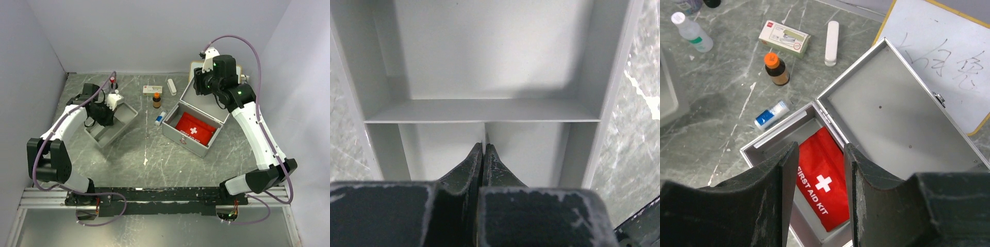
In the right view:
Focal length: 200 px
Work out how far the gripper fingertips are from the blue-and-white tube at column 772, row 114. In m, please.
approx 0.334 m

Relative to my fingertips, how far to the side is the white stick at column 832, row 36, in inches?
Should be 0.4 in right.

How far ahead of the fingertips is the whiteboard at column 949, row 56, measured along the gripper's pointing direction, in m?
0.289 m or so.

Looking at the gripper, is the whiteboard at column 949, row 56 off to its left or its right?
I'd say right.

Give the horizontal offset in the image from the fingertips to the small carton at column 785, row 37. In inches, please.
Best guess: 4.1 in left.

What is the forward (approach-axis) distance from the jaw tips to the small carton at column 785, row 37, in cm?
Looks like 38.4 cm.

